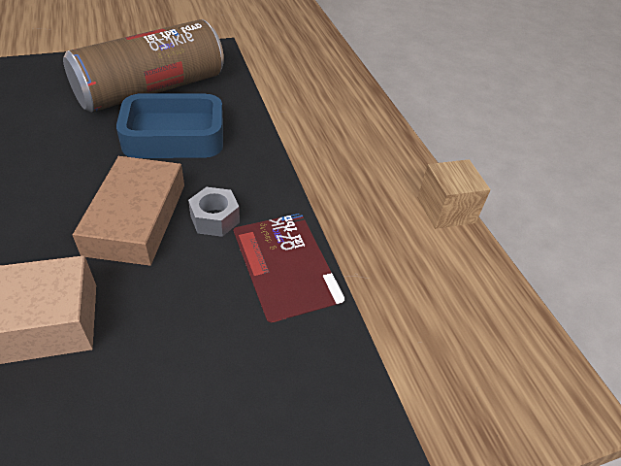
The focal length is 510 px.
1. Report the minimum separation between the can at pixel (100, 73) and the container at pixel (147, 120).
around 0.8cm
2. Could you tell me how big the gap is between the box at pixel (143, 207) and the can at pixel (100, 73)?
around 8.0cm
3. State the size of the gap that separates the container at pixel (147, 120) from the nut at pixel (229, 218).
around 5.5cm
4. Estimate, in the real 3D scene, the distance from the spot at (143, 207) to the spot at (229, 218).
around 5.9cm
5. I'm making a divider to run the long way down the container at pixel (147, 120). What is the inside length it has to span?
around 6.8cm
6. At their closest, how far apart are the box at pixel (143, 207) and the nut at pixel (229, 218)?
around 1.3cm
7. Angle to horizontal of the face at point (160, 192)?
around 1°
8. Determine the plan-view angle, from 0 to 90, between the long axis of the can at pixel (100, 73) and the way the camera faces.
around 49°
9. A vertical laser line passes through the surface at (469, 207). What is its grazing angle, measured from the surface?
around 0°
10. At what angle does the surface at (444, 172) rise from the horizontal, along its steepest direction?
around 0°
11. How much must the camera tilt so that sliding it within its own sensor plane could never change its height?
around 43°
